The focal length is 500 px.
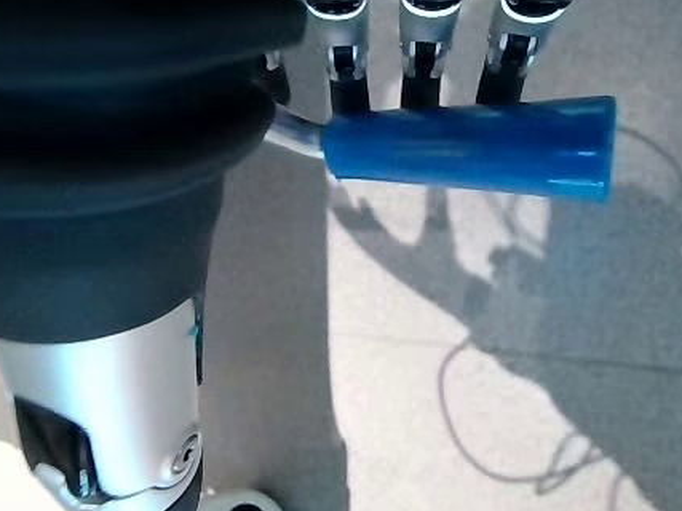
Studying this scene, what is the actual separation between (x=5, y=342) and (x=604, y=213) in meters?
0.433

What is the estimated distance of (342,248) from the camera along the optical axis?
1.586 feet

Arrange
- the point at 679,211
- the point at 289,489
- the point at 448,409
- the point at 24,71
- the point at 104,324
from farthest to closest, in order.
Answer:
the point at 289,489, the point at 448,409, the point at 679,211, the point at 104,324, the point at 24,71

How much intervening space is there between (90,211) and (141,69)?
0.019 meters

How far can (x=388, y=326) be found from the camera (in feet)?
1.582

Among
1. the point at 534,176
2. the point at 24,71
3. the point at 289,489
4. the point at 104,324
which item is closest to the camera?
the point at 24,71

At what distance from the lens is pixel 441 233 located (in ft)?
1.495

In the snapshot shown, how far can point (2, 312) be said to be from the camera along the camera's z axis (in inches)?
2.85

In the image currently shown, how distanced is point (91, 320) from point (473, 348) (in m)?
0.422

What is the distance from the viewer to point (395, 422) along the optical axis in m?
0.491

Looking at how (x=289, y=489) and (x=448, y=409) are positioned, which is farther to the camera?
(x=289, y=489)

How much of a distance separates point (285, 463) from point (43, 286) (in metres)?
0.513

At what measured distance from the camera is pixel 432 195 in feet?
1.486

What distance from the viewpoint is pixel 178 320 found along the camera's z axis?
0.090 metres

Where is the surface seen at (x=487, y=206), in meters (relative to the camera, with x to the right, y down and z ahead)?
(0.131, -0.043, 0.440)

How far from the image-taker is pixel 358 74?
180mm

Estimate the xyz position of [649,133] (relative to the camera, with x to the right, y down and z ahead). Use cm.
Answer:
(25.0, -9.9, 39.6)

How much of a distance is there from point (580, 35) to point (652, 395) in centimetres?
30.4

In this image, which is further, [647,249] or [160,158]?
[647,249]

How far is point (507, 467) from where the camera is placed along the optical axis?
46.1cm

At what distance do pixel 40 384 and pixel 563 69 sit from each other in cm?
43.9

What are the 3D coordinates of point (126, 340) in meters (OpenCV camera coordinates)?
(-0.033, 0.013, 0.081)
